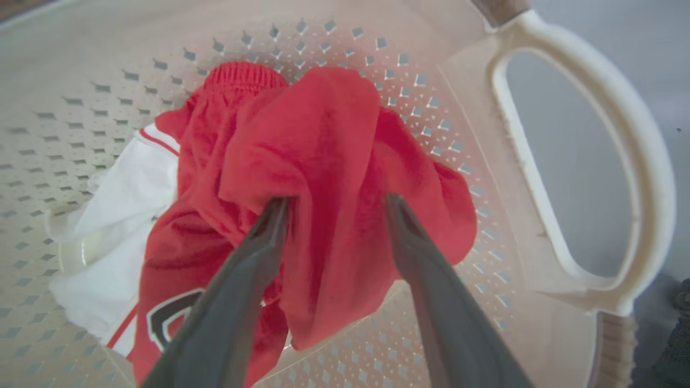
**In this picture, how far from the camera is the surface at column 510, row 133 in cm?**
12.2 centimeters

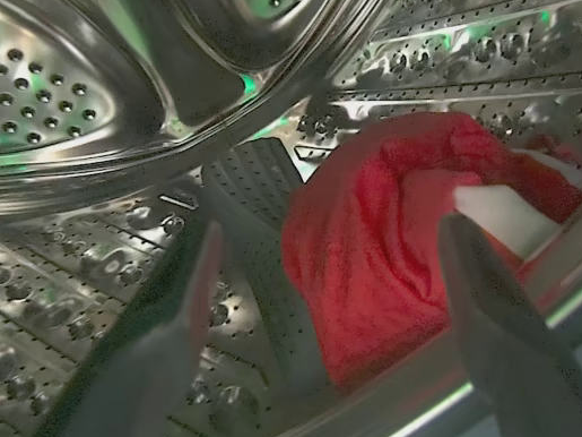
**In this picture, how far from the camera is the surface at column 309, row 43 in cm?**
41.7 centimeters

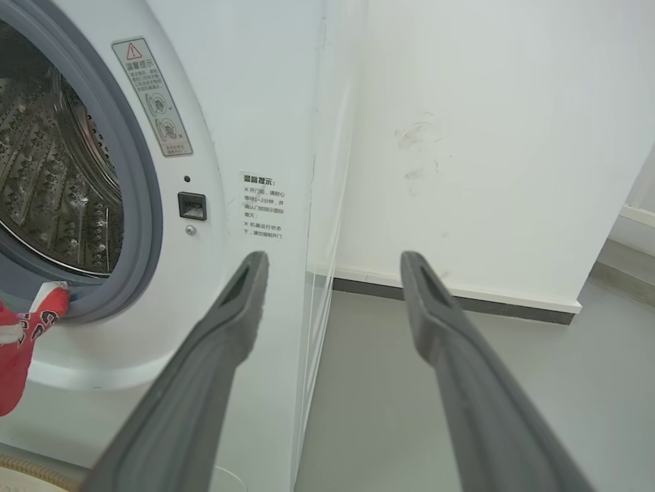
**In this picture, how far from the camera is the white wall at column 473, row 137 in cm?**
76.3 centimeters

